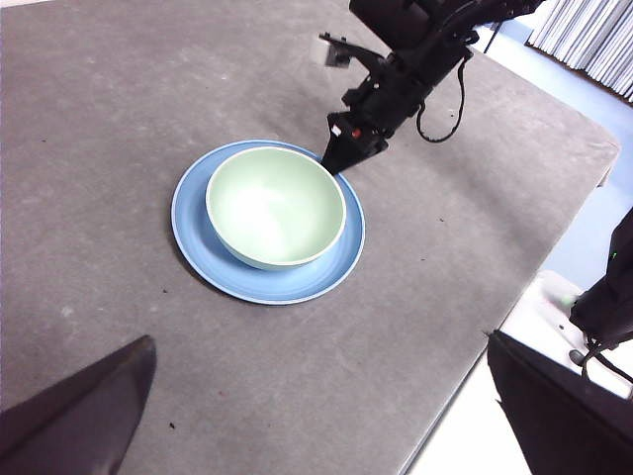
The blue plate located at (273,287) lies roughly 32.2 centimeters from the fingertips.
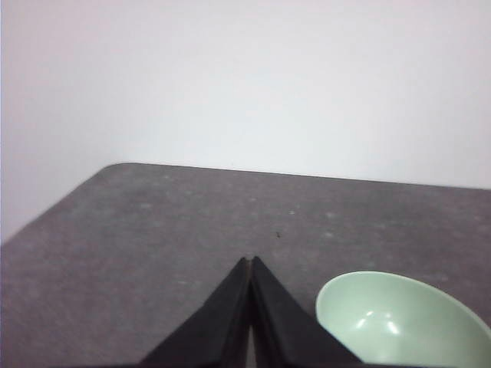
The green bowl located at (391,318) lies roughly 26.7 centimeters from the fingertips.
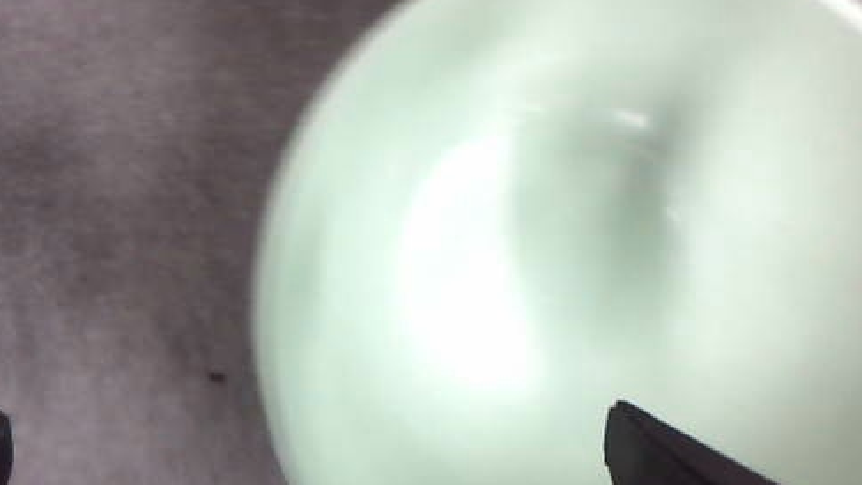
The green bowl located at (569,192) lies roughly 10.5 centimeters from the fingertips.
